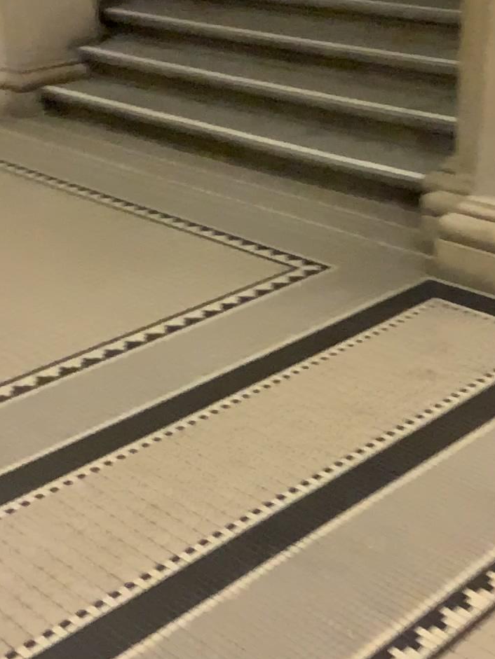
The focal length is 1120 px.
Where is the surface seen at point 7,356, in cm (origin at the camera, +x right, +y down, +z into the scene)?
(-71, 8, 335)

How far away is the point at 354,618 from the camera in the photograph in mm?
2202

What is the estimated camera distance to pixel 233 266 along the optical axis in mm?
3985

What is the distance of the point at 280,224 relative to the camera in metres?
4.40

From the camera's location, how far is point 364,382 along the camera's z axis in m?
3.13

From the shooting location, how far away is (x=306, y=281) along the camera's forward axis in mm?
3834

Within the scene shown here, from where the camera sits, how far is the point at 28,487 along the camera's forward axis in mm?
2693

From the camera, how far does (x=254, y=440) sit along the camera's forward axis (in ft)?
9.41

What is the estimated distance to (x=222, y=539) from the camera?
8.12 ft

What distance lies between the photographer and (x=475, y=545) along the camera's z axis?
240cm
